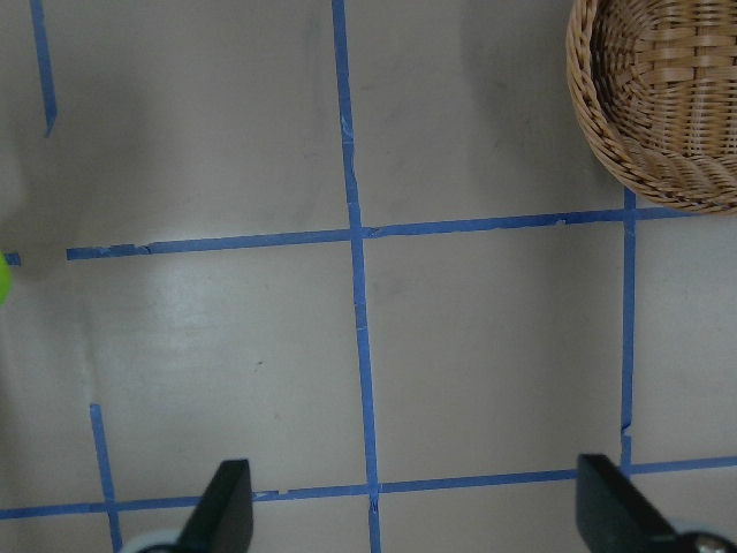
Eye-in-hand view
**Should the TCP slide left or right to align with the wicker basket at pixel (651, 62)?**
right

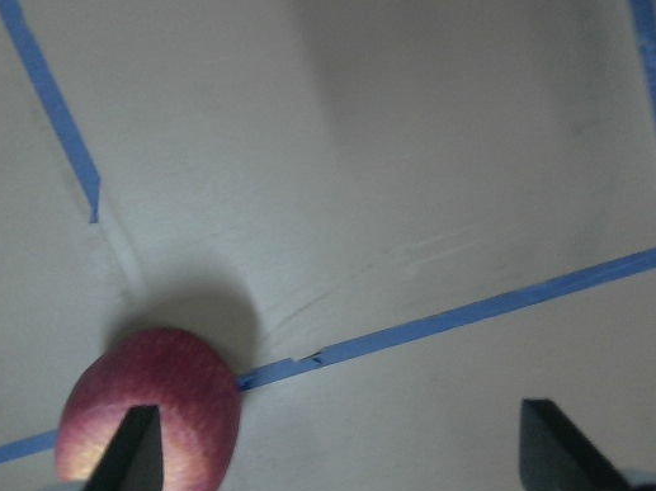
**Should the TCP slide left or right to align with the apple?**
left

